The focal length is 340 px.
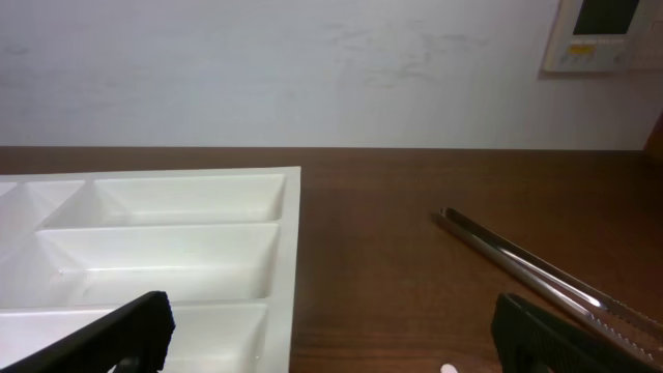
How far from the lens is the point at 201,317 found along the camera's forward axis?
24.4 cm

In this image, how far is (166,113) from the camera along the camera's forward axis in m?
0.609

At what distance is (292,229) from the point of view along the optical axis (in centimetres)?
32.8

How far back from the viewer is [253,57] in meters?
0.557

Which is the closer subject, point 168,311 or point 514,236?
point 168,311

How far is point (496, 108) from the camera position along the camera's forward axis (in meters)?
0.589

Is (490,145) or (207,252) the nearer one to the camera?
(207,252)

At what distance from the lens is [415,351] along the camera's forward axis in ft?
0.878

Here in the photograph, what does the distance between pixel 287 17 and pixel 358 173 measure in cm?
27.1

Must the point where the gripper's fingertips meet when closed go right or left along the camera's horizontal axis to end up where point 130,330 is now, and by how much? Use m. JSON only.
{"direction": "left", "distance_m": 0.045}

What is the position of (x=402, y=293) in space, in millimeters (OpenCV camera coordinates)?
(71, 104, 321)

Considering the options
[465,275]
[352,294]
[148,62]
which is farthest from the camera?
[148,62]

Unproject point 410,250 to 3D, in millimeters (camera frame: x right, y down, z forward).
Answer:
(92, 73, 376)

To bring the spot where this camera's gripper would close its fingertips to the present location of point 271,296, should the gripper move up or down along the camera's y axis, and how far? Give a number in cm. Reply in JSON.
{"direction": "down", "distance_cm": 4.9}

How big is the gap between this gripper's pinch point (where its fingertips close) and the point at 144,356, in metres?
0.048

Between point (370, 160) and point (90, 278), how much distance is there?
0.424 m

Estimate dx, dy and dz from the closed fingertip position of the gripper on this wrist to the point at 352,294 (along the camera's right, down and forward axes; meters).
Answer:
(0.023, 0.069, 0.225)

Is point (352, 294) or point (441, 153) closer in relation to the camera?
point (352, 294)

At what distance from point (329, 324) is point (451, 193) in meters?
0.288

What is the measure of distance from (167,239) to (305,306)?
6.07 inches

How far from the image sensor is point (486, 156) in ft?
1.966

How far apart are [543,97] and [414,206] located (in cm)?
33.5

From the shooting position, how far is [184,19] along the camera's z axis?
0.530m

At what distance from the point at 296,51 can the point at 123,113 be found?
0.339m

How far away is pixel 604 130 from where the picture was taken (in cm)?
60.4

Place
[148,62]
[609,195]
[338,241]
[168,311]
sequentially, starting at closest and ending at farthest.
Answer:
[168,311]
[338,241]
[609,195]
[148,62]

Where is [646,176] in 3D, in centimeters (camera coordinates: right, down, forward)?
(51.0, -1.4, 53.4)
